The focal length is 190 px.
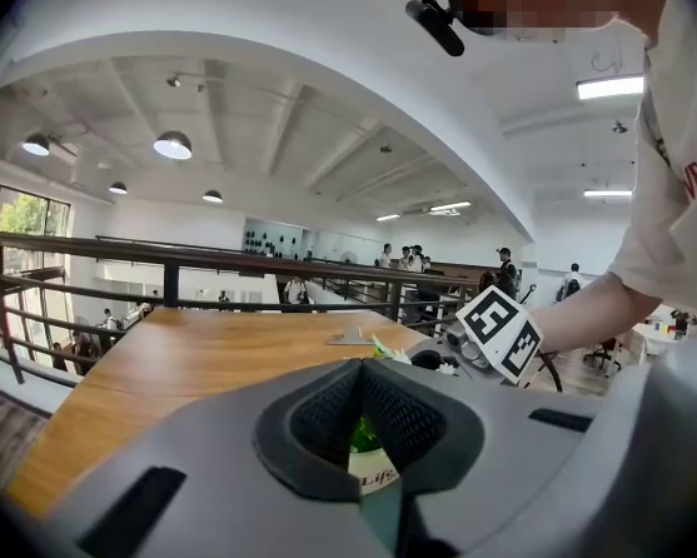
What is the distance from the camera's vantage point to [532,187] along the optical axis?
290.6 cm

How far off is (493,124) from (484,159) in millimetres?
1032

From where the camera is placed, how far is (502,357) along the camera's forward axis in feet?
0.466

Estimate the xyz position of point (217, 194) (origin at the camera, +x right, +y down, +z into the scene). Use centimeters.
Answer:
(-358.2, -221.7, 429.6)

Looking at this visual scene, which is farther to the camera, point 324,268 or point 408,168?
point 408,168

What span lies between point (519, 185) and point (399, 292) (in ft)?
11.626

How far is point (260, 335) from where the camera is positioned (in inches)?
21.49

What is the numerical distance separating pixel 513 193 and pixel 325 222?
5086 mm

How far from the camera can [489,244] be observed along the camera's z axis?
4.223m

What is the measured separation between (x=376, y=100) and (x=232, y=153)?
4.982 m

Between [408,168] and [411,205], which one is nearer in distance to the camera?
[408,168]

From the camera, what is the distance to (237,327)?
0.569 meters

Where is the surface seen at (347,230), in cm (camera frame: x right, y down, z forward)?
(-5.1, -156.0, 597.4)

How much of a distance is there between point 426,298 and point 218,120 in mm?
5303

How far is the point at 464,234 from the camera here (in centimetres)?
472.9

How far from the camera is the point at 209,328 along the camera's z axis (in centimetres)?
51.7

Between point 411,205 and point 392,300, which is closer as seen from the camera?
point 392,300

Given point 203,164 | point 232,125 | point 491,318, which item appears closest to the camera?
point 491,318

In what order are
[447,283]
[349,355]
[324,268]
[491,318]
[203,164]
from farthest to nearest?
[203,164], [447,283], [324,268], [349,355], [491,318]

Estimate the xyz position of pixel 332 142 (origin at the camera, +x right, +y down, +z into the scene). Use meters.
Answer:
(-0.403, -3.026, 3.589)

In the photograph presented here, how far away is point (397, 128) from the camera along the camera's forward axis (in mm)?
1171

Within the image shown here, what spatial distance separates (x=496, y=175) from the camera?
1819 millimetres

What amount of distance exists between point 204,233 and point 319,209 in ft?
11.911
